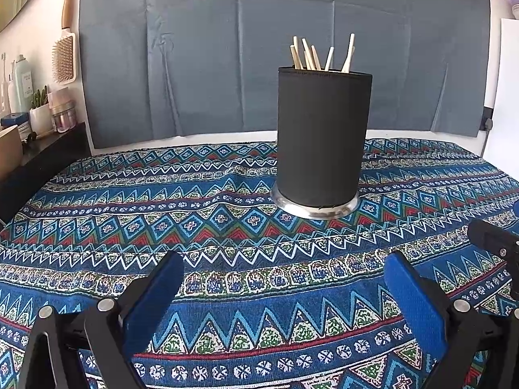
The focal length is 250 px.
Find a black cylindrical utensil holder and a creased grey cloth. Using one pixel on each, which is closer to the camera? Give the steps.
Black cylindrical utensil holder: pixel (322, 117), depth ≈ 23.7 cm
Creased grey cloth: pixel (192, 12), depth ≈ 39.2 cm
Depths: 23.7 < 39.2
Answer: black cylindrical utensil holder
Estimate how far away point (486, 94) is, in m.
0.606
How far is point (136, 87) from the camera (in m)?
0.444
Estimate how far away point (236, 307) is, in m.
0.177
